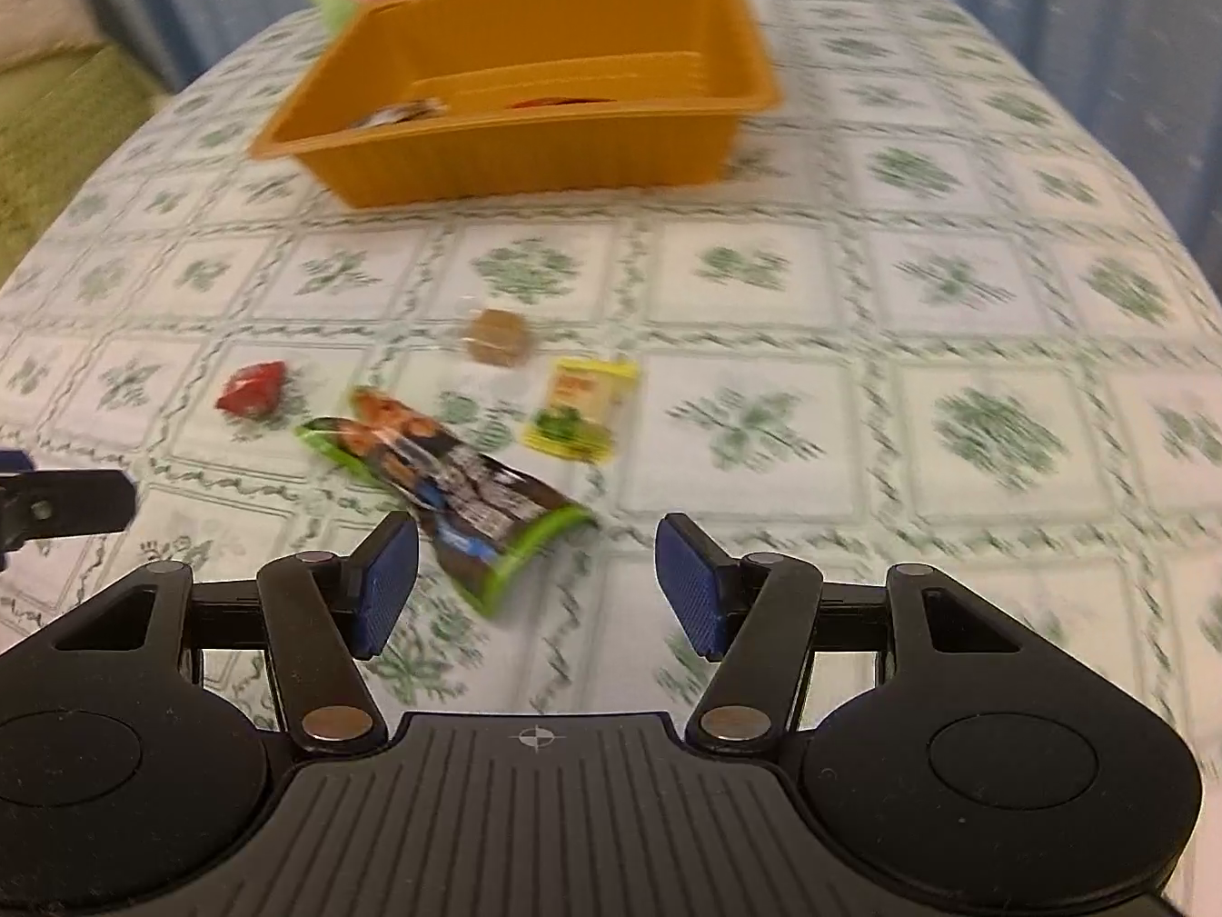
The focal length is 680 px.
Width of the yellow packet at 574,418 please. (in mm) ~27 mm
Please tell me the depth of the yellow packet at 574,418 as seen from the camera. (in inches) ~9.4 in
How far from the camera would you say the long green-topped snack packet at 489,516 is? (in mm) ~206 mm
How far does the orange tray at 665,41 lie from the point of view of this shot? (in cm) ~43.2 cm
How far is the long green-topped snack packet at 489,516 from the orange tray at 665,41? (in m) ~0.370 m
